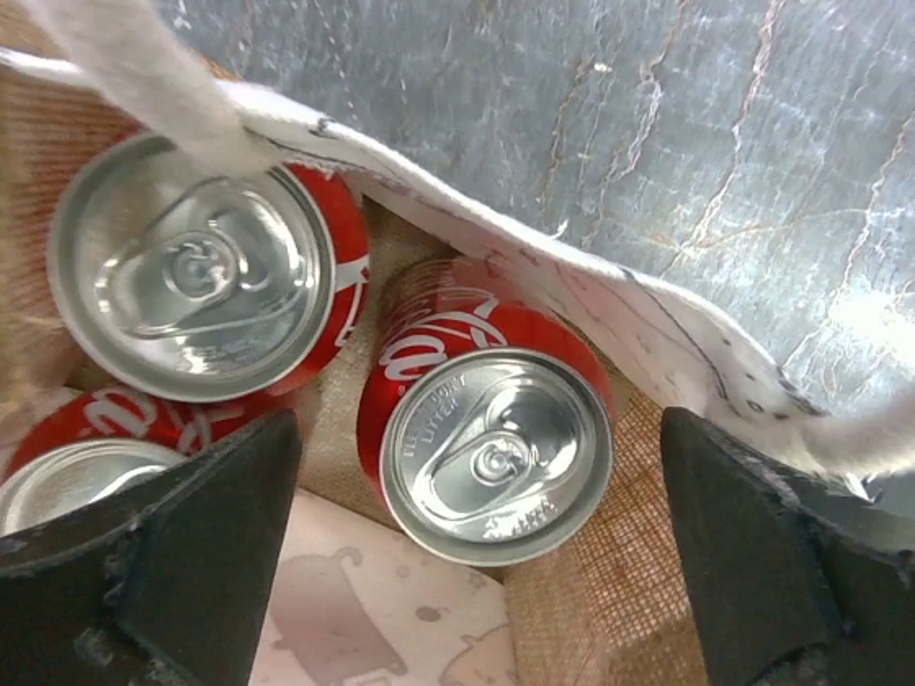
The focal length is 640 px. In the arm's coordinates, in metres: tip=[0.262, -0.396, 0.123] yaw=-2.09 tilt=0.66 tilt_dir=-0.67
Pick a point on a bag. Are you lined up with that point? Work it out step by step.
Bag: at (592, 650)
Where the gripper would land if lowered straight down: (477, 421)
Gap right in the picture ≈ 0.029 m
Gap up in the picture ≈ -0.063 m
Picture right, in the arm's axes = (cos(yaw), sin(yaw)) = (cos(-2.09), sin(-2.09)) = (-0.496, -0.868)
Picture up, in the arm's axes = (-sin(yaw), cos(yaw)) = (0.868, -0.496)
Move = gap right * picture right + gap up * picture up = 0.029 * (-0.496, -0.868) + (-0.063) * (0.868, -0.496) = (-0.069, 0.006) m
Goal = tip + move = (0.262, -0.396) + (-0.069, 0.006) = (0.193, -0.390) m
Distance to move = sqrt((-0.069)^2 + 0.006^2) = 0.069 m
Lined up (within 0.02 m)? 0.069 >= 0.02, so no
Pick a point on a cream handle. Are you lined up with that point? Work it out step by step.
Cream handle: at (134, 62)
Where the gripper would land if lowered straight down: (477, 421)
Gap right in the picture ≈ -0.041 m
Gap up in the picture ≈ 0.065 m
Picture right, in the arm's axes = (cos(yaw), sin(yaw)) = (cos(-2.09), sin(-2.09)) = (-0.496, -0.868)
Picture up, in the arm's axes = (-sin(yaw), cos(yaw)) = (0.868, -0.496)
Move = gap right * picture right + gap up * picture up = -0.041 * (-0.496, -0.868) + 0.065 * (0.868, -0.496) = (0.077, 0.003) m
Goal = tip + move = (0.262, -0.396) + (0.077, 0.003) = (0.339, -0.393) m
Distance to move = sqrt(0.077^2 + 0.003^2) = 0.077 m
Lined up (within 0.02 m)? 0.077 >= 0.02, so no
